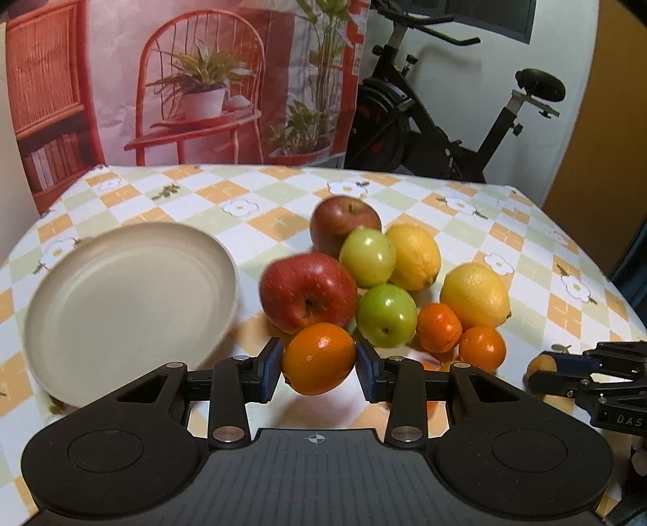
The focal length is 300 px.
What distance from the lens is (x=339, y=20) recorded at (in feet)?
2.540

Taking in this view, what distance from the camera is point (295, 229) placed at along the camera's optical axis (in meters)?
0.296

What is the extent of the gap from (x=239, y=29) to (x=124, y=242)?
70.0cm

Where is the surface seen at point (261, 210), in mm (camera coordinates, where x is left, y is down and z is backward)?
(60, -69, -319)

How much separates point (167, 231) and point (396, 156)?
45.77 inches

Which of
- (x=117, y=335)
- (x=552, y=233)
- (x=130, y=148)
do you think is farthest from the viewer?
(x=130, y=148)

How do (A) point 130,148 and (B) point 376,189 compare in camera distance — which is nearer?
(B) point 376,189

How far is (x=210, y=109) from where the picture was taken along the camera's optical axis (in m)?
0.681

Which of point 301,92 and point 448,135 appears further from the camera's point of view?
point 448,135

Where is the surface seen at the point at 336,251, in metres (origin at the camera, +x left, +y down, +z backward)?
(-0.015, -0.018, -0.241)

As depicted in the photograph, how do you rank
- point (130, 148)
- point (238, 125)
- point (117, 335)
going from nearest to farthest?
point (117, 335) < point (130, 148) < point (238, 125)

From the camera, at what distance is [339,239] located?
9.23 inches

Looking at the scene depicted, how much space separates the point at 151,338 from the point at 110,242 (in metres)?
0.118

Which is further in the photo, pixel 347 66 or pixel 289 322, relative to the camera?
pixel 347 66

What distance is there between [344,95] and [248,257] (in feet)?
3.405

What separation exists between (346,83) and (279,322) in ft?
3.666

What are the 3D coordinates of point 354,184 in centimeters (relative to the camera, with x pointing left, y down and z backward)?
(-4.9, -11.9, -39.2)

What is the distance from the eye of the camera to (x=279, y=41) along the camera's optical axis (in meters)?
0.689

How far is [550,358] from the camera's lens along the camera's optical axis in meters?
0.167

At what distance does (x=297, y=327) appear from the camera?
17.9cm

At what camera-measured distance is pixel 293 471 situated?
49 mm

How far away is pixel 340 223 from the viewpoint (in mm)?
232

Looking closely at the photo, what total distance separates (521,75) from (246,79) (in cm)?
87.0
